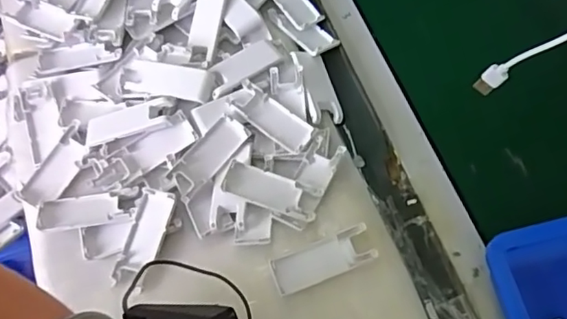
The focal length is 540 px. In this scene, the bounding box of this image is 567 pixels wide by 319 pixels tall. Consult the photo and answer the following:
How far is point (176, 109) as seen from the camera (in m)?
0.610

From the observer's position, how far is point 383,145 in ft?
2.009

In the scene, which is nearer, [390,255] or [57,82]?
[390,255]

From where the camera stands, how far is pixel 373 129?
24.53 inches

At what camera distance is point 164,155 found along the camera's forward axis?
0.600 metres

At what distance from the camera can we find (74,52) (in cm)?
67.7

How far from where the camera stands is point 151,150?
59.9cm

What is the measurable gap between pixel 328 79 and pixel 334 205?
0.539 feet

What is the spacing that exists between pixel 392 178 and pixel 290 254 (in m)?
0.141

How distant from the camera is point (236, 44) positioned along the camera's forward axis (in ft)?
2.197

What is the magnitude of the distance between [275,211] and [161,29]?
28.6 cm

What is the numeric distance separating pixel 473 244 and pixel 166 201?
1.050ft

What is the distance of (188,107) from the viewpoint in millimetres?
610

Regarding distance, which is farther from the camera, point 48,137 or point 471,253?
point 48,137

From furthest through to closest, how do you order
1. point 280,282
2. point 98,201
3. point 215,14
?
point 215,14
point 98,201
point 280,282

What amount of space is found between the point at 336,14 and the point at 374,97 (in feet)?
0.433

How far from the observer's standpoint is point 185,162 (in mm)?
592

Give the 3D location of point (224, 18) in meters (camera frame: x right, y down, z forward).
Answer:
(-0.073, -0.175, 0.667)

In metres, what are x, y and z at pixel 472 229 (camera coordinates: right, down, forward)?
(0.195, 0.072, 0.556)

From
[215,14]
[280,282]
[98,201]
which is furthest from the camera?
[215,14]

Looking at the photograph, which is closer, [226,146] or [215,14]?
[226,146]

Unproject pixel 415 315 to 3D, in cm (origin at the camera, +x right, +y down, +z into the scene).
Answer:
(12.8, 15.0, 52.6)

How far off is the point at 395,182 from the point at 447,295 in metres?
0.128
